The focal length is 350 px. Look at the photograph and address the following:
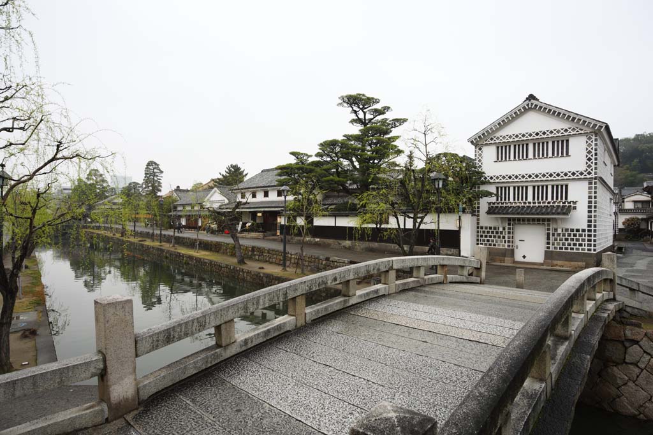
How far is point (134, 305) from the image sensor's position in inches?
635

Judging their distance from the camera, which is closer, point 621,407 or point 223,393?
point 223,393

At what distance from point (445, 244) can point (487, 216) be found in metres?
2.72

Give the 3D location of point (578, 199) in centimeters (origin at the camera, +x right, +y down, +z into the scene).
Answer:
(1200, -85, 1689)

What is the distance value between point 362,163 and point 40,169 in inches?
748

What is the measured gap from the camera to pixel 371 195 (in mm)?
16125

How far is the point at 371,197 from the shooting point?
16.1 m

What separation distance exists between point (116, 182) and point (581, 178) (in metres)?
19.0

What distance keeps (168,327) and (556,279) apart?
15.8 m

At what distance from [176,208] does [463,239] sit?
41.9 meters

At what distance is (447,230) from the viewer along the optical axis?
19812 mm

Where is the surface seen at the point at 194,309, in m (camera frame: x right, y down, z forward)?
(-5.90, 4.12, 15.78)

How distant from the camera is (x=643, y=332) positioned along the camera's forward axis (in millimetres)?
7863

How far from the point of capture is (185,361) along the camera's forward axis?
3.71 m

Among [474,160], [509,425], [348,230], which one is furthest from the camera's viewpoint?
[348,230]

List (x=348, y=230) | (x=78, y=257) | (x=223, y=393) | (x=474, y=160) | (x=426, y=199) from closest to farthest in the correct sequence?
1. (x=223, y=393)
2. (x=426, y=199)
3. (x=474, y=160)
4. (x=348, y=230)
5. (x=78, y=257)

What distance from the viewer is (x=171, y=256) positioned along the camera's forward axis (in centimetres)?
2964

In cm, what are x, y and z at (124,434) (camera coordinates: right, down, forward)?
(-162, 174, 284)

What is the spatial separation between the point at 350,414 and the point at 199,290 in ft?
60.4

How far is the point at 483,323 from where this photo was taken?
521cm

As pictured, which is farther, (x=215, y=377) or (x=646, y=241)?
(x=646, y=241)

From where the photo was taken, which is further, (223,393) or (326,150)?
(326,150)

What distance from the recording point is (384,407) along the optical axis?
1.78 meters
